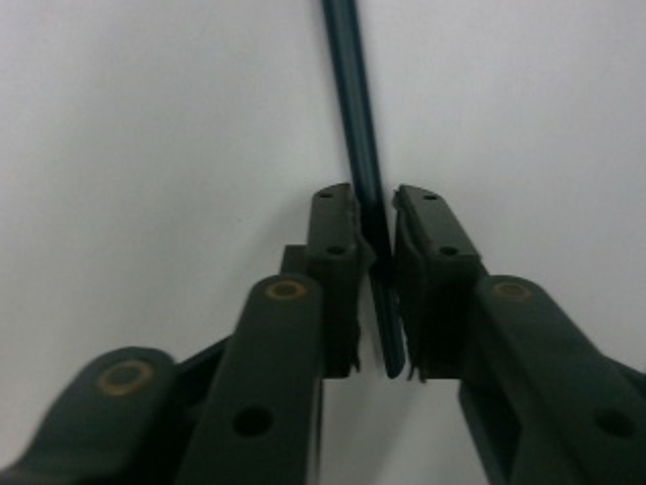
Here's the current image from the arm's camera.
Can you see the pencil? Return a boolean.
True
